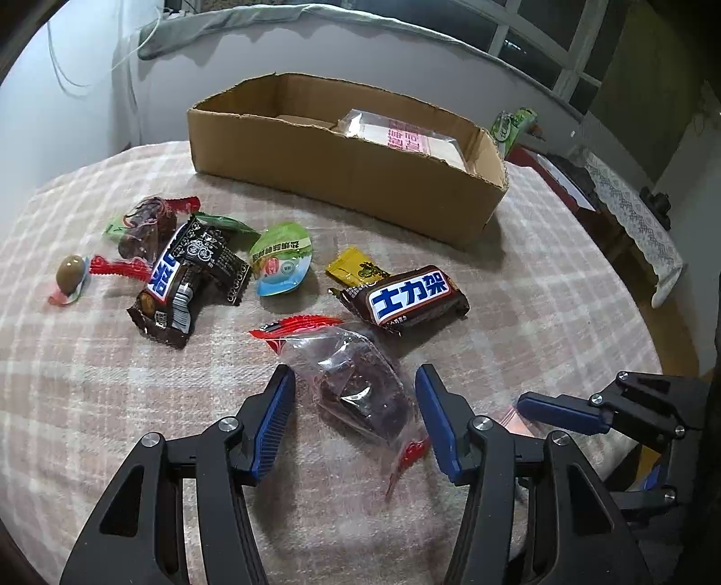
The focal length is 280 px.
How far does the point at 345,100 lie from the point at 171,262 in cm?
27.2

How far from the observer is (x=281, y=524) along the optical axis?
0.09m

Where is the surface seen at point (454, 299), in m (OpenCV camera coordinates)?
(0.056, 0.000, 0.149)

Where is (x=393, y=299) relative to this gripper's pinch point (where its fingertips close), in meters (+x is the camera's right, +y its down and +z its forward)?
(0.019, -0.035, 0.003)

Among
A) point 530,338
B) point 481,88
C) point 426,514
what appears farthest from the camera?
point 481,88

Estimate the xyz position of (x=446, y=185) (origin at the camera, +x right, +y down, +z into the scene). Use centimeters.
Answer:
(5.9, -7.4, 16.2)

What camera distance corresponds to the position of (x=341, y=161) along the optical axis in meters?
0.17

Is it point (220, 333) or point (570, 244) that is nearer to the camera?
point (220, 333)

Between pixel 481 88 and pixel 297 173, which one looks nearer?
pixel 297 173

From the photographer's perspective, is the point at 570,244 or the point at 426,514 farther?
the point at 570,244

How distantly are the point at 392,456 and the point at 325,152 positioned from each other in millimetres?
181

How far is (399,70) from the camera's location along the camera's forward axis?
540mm

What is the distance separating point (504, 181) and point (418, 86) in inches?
26.16

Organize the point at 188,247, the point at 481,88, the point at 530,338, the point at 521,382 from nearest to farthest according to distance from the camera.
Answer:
the point at 188,247
the point at 521,382
the point at 530,338
the point at 481,88

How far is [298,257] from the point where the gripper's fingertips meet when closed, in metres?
0.07

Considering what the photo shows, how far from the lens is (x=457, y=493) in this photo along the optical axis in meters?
0.10

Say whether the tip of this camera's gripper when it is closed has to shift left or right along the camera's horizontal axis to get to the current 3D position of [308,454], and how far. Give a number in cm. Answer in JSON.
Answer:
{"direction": "left", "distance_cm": 2.0}

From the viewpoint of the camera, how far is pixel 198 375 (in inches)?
4.57

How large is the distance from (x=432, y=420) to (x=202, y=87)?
0.78 m

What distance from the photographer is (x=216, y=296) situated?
0.470ft

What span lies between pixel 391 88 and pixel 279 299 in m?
0.73

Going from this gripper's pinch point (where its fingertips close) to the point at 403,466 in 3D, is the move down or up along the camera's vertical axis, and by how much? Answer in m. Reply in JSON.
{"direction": "down", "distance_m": 0.043}

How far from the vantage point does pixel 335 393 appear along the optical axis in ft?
0.32

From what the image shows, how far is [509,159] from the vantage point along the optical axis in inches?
28.03

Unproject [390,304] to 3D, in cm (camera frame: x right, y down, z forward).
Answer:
(1.6, 0.2, 13.2)

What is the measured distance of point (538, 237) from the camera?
0.25 metres

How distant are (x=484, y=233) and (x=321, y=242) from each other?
0.488ft
